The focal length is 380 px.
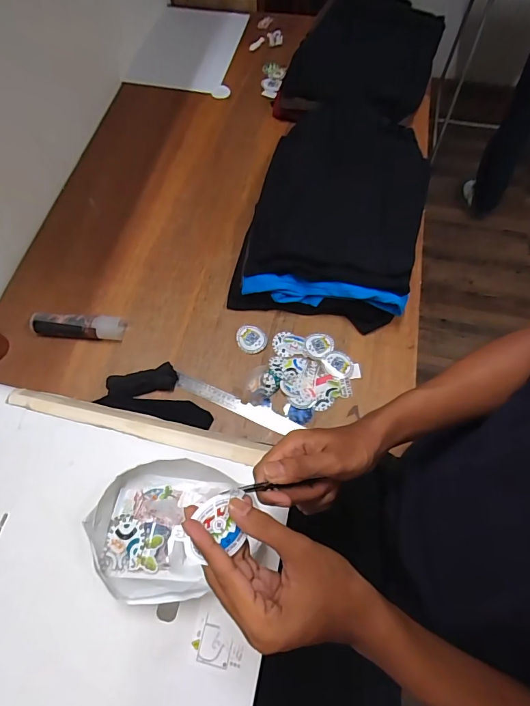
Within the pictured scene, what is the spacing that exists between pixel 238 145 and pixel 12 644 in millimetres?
1079

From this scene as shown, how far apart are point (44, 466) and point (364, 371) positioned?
56.7 cm

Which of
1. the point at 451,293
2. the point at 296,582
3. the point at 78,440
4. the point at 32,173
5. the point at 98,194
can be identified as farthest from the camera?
the point at 451,293

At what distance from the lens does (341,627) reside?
273 mm

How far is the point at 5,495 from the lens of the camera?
511mm

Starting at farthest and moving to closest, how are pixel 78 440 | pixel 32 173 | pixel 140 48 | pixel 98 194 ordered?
1. pixel 140 48
2. pixel 32 173
3. pixel 98 194
4. pixel 78 440

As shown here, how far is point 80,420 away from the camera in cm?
55.2

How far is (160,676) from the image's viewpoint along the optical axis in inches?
17.10

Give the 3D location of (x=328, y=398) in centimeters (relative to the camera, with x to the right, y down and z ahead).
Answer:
(12.1, 8.7, 73.6)

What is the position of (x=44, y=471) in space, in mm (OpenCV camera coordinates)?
(-302, 162, 524)

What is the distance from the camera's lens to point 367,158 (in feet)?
3.608

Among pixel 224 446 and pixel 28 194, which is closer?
pixel 224 446

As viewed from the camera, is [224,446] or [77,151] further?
[77,151]

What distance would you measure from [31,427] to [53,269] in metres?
0.457

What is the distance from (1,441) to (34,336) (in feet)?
1.102

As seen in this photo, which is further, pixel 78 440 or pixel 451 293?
pixel 451 293

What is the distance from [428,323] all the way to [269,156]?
42.00 inches

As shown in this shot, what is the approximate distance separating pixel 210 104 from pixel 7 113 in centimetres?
58.1

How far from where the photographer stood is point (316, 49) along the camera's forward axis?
111.9cm

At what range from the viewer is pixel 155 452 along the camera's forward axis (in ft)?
1.748

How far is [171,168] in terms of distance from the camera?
979 mm

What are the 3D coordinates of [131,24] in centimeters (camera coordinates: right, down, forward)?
(-44.1, -108.4, 126.7)

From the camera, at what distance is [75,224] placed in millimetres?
916
